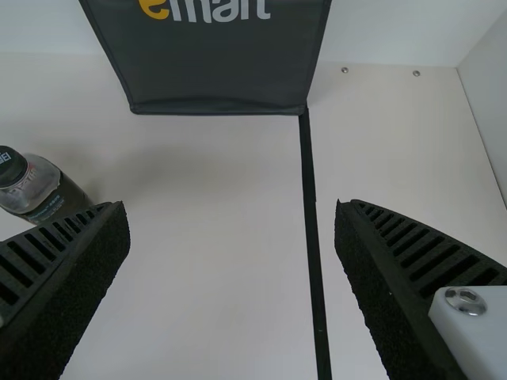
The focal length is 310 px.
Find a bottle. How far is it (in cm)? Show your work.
Location: (37, 193)
Endpoints: (25, 219), (51, 163)
Size in pixels = sqrt((51 - 25)^2 + (219 - 163)^2) = 62 px
Real size: about 6.6 cm
Depth = focal length * real size / size in pixels = 310 * 6.6 / 62 = 33.0 cm
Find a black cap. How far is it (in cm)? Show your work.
Location: (13, 162)
Endpoints: (13, 150), (13, 184)
Size in pixels = 184 - 150 = 34 px
Real size: about 3.4 cm
Depth = focal length * real size / size in pixels = 310 * 3.4 / 34 = 31.0 cm
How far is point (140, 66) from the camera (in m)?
0.437
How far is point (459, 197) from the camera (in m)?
0.488
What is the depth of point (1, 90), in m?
0.535
